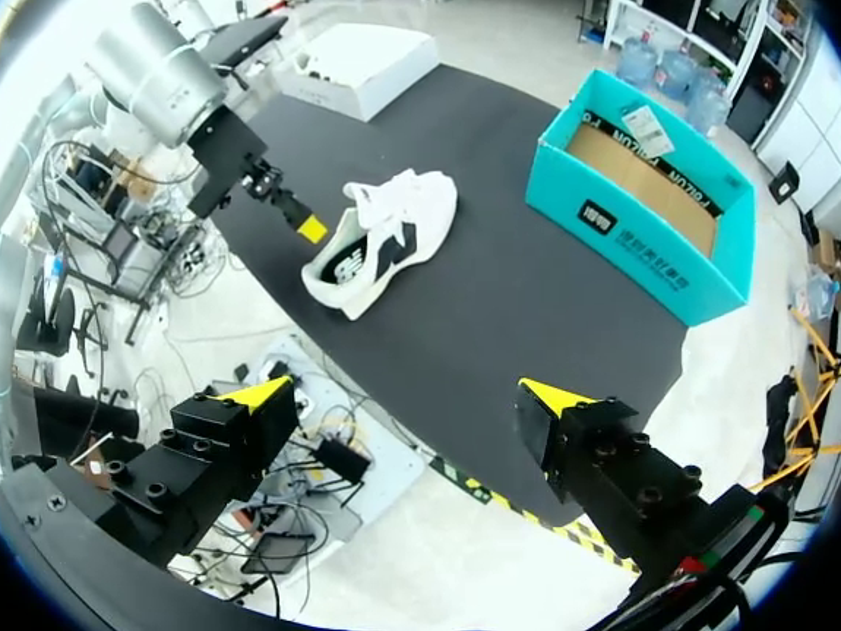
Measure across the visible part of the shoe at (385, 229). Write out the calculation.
Real size ≈ 24.5 cm
Edge pixels: (343, 312), (414, 173)
Apparent size = sqrt((414 - 343)^2 + (312 - 173)^2) = 156 px
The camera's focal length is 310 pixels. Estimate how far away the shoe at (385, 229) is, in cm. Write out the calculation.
Distance from the camera = focal length * real size / apparent size = 310 * 24.5 / 156 = 48.7 cm
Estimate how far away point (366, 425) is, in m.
1.04
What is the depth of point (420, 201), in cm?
47.3
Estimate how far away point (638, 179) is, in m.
0.48
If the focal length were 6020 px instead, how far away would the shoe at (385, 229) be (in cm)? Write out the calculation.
Distance from the camera = focal length * real size / apparent size = 6020 * 24.5 / 156 = 945.4 cm
